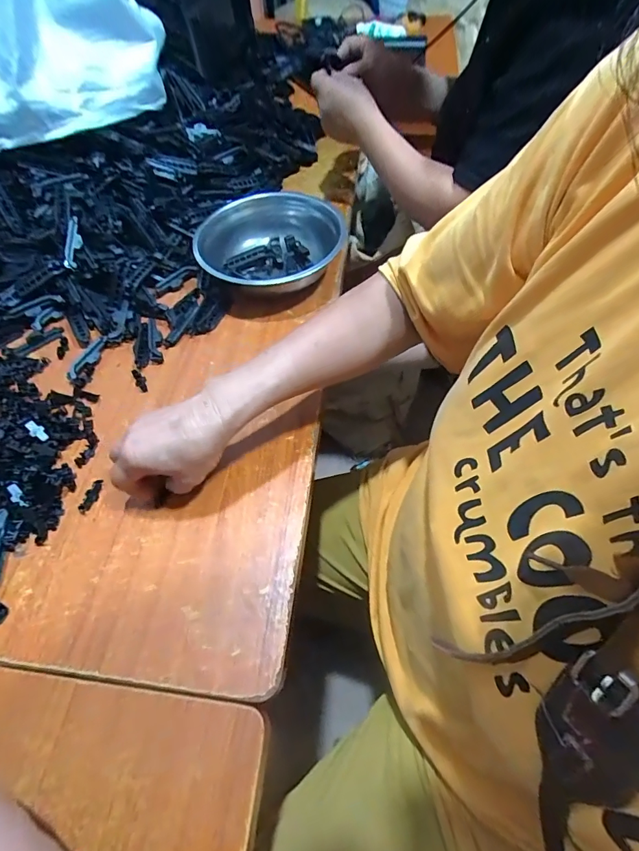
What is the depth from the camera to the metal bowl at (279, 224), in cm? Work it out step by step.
Edges: (192, 241), (346, 241)
True size parallel to the image plane ≈ 21.9 cm
Size in the image = 346 − 192 = 154 px
Focal length ≈ 420 px
Distance from the camera = focal length × true size / size in the image = 420 × 21.9 / 154 = 59.7 cm
